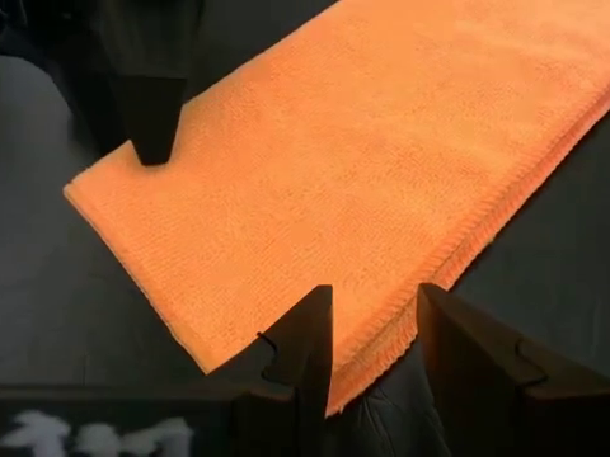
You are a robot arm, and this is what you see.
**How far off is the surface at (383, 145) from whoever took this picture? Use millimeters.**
That's 183 millimeters.

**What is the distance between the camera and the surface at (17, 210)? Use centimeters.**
20.8 centimeters or so.

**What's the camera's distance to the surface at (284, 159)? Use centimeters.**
Roughly 18.8 centimeters.

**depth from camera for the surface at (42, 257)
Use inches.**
Approximately 7.4 inches.

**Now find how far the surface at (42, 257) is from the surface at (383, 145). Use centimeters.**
I get 15.9 centimeters.

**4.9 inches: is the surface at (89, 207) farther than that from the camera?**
Yep.

